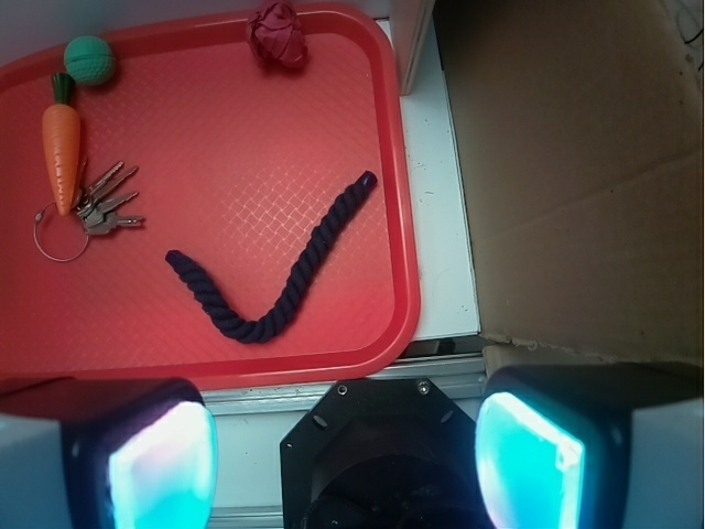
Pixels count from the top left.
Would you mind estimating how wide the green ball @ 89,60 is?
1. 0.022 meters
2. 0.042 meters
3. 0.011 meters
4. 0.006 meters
2. 0.042 meters
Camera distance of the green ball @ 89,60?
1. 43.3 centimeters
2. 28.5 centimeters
2. 28.5 centimeters
